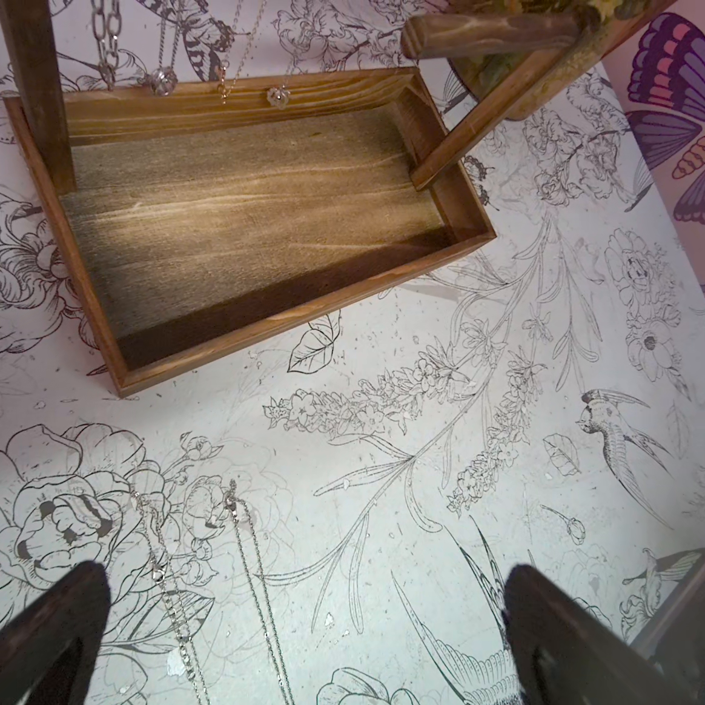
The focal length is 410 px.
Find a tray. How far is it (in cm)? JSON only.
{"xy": [244, 215], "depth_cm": 28.3}
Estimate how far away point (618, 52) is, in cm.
58.9
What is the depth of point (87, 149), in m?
0.249
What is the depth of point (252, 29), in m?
0.327
